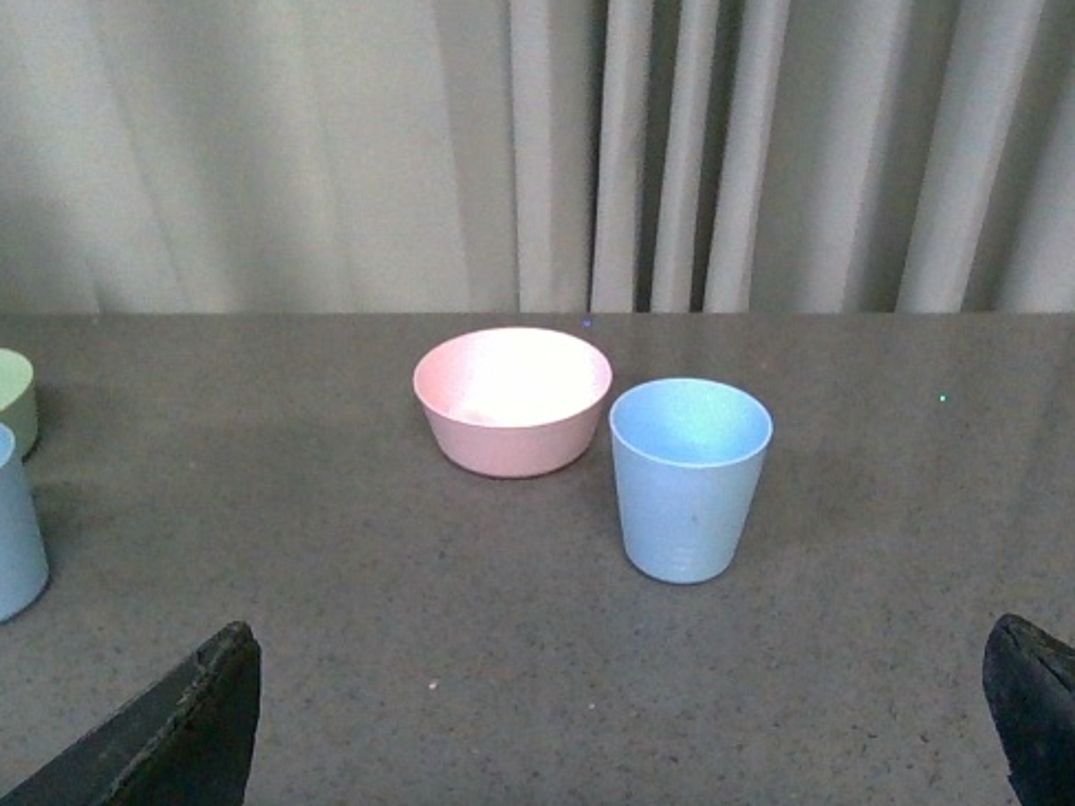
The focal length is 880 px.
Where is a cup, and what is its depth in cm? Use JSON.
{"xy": [690, 437], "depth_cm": 45.9}
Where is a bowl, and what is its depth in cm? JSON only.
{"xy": [514, 393], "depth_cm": 59.1}
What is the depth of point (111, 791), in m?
0.07
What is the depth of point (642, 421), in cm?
44.8
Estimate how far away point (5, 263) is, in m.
0.72
